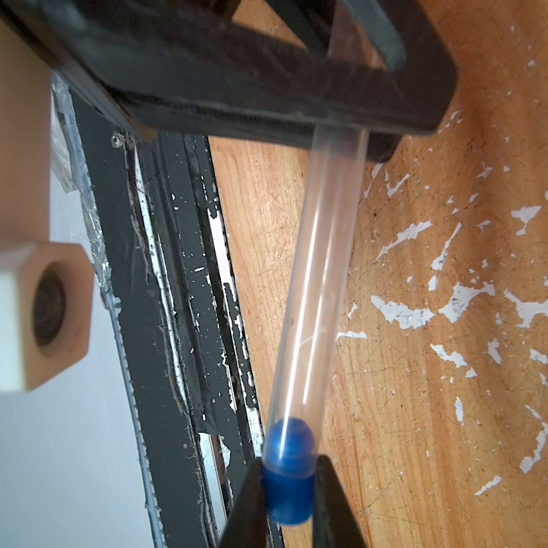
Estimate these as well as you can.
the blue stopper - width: 0.013 meters.
